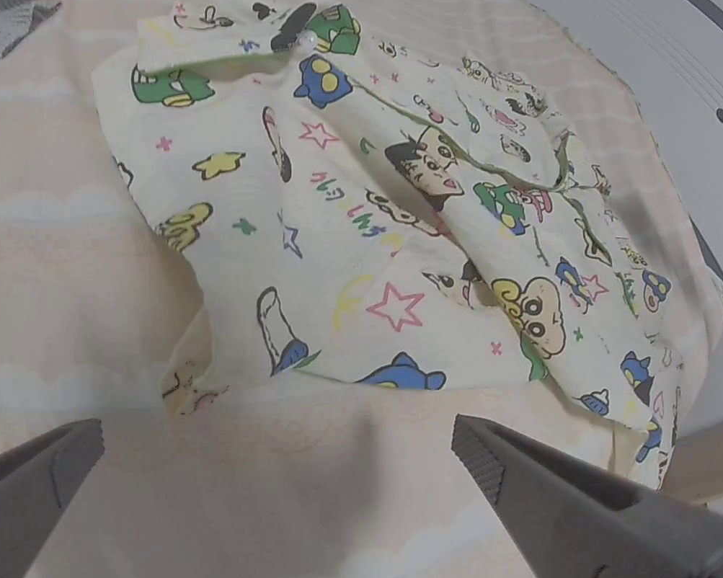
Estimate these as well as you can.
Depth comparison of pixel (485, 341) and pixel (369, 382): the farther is pixel (485, 341).
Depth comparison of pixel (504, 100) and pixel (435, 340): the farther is pixel (504, 100).
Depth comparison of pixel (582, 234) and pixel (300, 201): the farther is pixel (582, 234).
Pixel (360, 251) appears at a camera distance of 193 mm.
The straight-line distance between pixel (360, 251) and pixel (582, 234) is 235 mm.
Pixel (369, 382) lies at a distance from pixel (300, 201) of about 98 mm.
